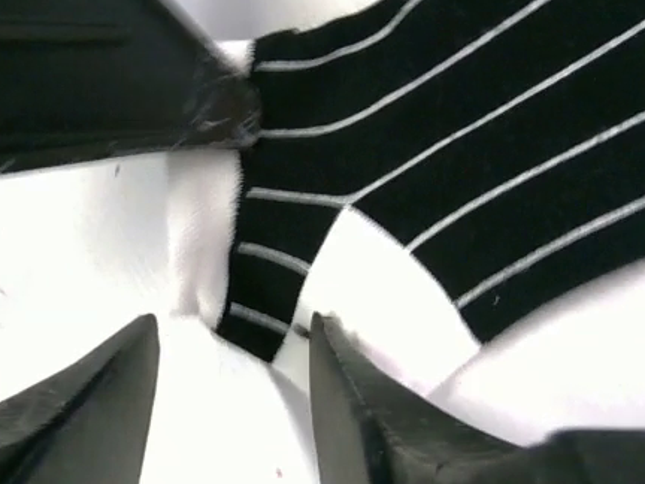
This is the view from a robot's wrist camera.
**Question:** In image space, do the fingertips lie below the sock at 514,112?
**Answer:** Yes.

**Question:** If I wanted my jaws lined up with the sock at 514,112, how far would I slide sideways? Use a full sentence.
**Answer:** The sideways correction needed to align the end effector with the sock at 514,112 is 2.5 in right.

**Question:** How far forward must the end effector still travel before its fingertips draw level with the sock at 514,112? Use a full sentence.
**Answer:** The fingertips would draw level with the sock at 514,112 after a forward move of 1.0 in.

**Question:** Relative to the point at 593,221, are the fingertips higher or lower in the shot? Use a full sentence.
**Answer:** The fingertips are lower in the shot.

